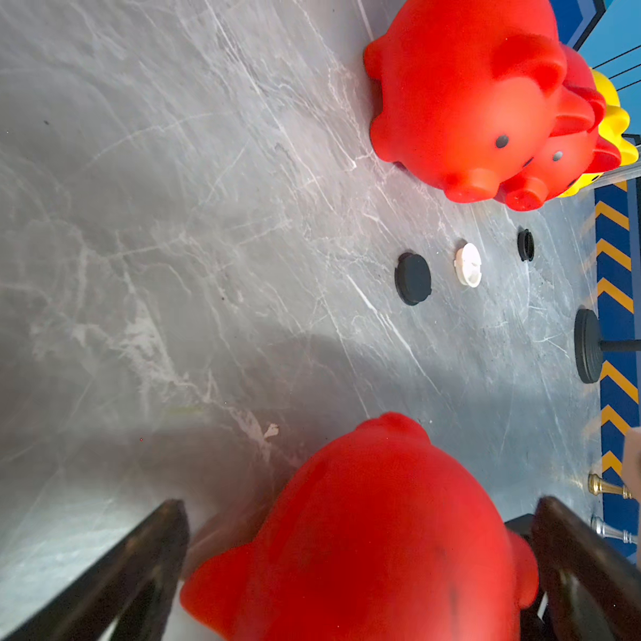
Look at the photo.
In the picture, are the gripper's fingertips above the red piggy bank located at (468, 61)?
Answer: No.
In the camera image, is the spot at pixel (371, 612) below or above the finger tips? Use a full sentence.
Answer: In the camera image, the spot at pixel (371, 612) is below the finger tips.
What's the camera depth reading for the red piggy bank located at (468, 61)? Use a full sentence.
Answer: The camera is separated from the red piggy bank located at (468, 61) by 178mm.
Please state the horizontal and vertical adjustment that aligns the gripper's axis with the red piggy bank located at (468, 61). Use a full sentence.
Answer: Centering the claw on the red piggy bank located at (468, 61) means moving it 52mm right and 113mm up.
